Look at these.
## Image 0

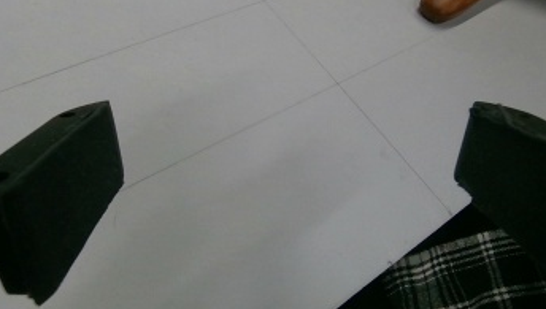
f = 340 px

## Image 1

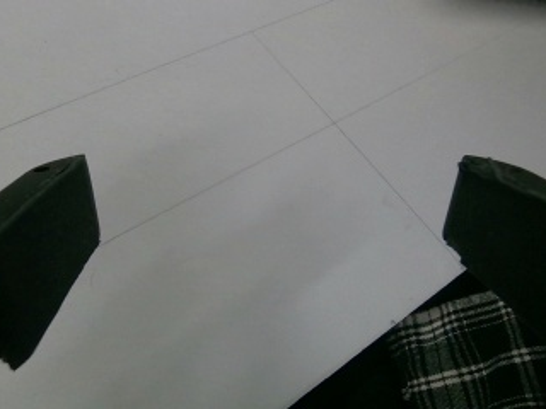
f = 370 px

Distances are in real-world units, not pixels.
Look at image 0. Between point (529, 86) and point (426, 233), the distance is 156 mm.
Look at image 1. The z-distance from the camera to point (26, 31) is 229 mm.
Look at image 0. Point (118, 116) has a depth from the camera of 197 mm.
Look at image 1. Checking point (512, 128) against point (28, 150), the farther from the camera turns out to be point (512, 128).
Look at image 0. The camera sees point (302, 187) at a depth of 192 mm.
